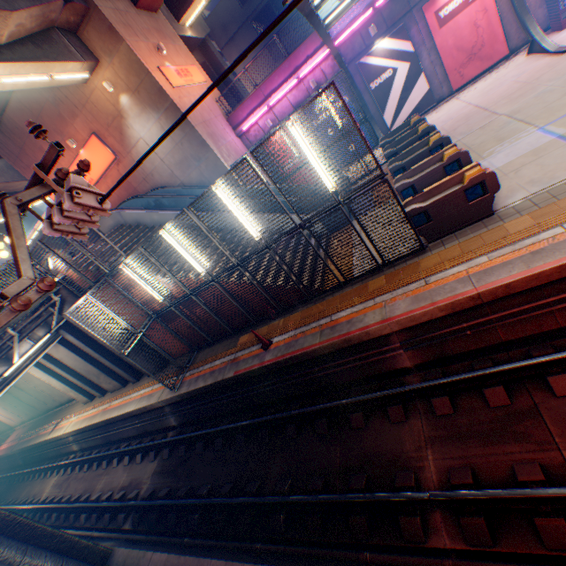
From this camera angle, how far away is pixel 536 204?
6645 millimetres

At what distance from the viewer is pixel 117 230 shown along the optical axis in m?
14.1

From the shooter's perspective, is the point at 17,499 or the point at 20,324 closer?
the point at 20,324

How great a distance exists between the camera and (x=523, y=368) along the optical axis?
5.38 m

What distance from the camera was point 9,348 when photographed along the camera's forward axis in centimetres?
1041

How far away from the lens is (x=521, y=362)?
209 inches

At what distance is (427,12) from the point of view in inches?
549

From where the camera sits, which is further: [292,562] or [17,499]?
[17,499]

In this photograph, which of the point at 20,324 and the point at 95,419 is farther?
the point at 95,419

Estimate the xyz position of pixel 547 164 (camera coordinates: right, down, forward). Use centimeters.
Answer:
(686, -308, 733)

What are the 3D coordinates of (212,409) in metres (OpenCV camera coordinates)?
(-2.70, 4.87, 10.85)

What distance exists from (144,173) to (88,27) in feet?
22.1

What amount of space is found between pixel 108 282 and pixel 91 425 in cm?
925

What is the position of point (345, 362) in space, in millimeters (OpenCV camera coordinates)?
(1750, 2221, 7941)

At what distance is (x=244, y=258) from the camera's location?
9.23 meters

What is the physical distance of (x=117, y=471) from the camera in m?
12.3

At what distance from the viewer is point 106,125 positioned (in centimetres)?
1603

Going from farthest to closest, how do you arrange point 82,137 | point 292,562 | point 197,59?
point 197,59 → point 82,137 → point 292,562

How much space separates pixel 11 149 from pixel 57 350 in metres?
13.7

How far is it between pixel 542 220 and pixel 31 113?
24.2m

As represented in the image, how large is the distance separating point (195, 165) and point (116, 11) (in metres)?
7.56

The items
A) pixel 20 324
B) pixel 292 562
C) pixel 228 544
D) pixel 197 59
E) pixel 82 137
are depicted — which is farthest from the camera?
pixel 197 59

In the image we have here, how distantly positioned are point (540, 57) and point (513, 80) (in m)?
1.57
